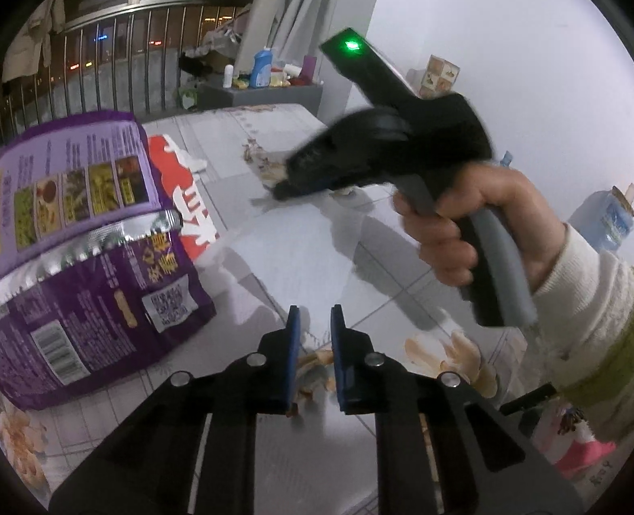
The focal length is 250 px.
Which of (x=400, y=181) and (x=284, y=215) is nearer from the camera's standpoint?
(x=400, y=181)

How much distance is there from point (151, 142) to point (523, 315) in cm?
26.0

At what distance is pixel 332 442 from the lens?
0.370ft

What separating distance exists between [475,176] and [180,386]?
0.151 metres

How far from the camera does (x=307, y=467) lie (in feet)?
0.329

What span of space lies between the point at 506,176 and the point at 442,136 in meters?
0.043

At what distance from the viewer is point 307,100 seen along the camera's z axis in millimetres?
1061

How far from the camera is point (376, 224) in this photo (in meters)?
0.249

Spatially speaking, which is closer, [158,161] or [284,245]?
[158,161]

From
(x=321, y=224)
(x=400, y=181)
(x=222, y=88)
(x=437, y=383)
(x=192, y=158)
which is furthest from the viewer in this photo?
(x=222, y=88)

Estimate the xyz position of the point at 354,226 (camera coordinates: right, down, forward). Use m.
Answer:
(0.036, -0.029, 0.238)

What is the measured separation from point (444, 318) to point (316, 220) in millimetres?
145

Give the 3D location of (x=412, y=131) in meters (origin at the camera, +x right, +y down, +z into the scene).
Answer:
(0.044, -0.058, 0.099)

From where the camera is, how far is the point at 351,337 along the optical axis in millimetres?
96

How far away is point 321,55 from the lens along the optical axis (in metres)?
1.065

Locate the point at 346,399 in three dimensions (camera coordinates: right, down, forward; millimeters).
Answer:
(9, 44, 67)

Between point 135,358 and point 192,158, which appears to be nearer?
point 135,358

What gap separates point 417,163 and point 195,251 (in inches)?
5.90

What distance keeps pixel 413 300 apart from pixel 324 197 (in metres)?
0.139

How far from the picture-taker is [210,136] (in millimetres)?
310

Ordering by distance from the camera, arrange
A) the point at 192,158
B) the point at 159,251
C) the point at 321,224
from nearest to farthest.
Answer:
the point at 159,251 → the point at 321,224 → the point at 192,158

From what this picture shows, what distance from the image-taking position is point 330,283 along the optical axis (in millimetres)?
189

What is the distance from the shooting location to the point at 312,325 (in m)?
0.163
